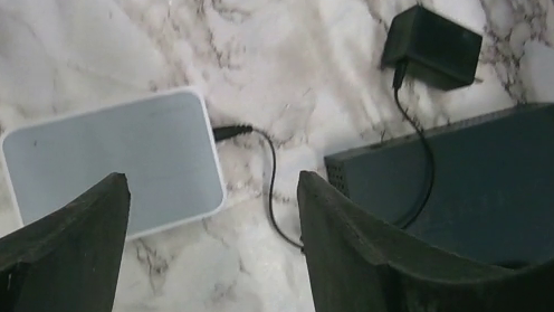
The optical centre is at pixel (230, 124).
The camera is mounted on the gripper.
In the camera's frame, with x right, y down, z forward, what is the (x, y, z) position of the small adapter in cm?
(12.0, -4.3, 25.5)
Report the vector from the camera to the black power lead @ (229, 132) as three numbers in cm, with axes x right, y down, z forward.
(-0.1, 0.5, 24.2)
